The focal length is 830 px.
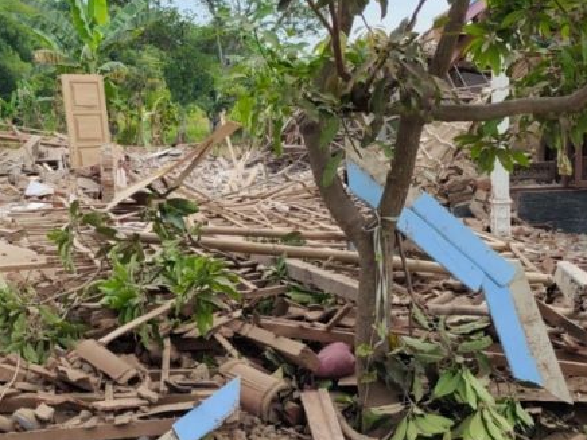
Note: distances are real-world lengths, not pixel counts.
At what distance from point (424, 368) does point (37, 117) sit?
17.9 metres

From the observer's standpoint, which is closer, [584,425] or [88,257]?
[584,425]

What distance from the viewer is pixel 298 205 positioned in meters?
7.95

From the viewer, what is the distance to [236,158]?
47.1 ft

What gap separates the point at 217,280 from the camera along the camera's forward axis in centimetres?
444

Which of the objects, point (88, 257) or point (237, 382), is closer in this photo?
point (237, 382)

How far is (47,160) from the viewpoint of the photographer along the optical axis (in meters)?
12.8

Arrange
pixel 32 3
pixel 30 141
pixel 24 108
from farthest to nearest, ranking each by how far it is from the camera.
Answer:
pixel 32 3 → pixel 24 108 → pixel 30 141

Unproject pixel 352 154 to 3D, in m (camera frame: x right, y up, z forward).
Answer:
(0.33, 0.37, 4.66)

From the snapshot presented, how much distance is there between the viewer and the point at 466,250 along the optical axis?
4.64 m

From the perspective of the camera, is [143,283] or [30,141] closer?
[143,283]

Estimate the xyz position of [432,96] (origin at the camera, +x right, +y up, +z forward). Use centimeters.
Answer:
(63, 56, 375)

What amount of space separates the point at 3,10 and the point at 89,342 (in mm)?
27678

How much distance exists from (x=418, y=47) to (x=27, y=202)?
24.3 ft

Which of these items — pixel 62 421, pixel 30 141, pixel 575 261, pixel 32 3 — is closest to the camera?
pixel 62 421

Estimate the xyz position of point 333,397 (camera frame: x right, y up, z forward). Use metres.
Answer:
(0.22, -0.97, 4.51)

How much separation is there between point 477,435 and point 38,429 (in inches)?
83.2

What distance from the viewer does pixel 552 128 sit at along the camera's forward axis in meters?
4.59

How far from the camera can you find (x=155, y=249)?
17.2 ft

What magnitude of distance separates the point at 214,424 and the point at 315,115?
5.18 feet

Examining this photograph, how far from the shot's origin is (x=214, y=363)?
4.61m

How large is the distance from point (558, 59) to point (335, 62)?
152 centimetres

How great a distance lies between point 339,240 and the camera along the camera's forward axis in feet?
19.4
